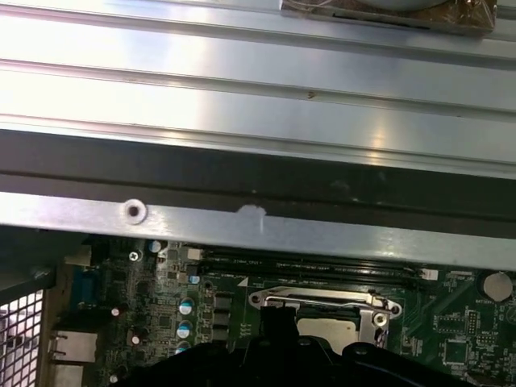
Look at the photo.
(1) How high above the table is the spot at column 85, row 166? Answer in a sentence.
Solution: The spot at column 85, row 166 is 0.174m above the table.
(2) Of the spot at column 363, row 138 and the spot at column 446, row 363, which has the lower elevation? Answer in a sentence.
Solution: Of the spot at column 363, row 138 and the spot at column 446, row 363, the spot at column 363, row 138 is lower.
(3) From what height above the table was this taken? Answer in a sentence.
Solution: The lens's height over the table is 0.237m.
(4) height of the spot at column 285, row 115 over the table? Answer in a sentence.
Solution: Measured up from the table, the spot at column 285, row 115 is at 0.000m.
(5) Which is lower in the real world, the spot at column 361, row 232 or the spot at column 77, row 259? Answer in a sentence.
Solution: Of the spot at column 361, row 232 and the spot at column 77, row 259, the spot at column 77, row 259 is lower.
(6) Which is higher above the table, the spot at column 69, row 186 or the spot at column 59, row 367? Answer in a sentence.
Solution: Of the spot at column 69, row 186 and the spot at column 59, row 367, the spot at column 69, row 186 is higher.
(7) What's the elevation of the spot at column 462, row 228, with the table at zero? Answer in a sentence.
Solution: Measured up from the table, the spot at column 462, row 228 is at 0.175m.
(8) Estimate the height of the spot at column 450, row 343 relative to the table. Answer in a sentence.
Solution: Measured up from the table, the spot at column 450, row 343 is at 0.029m.
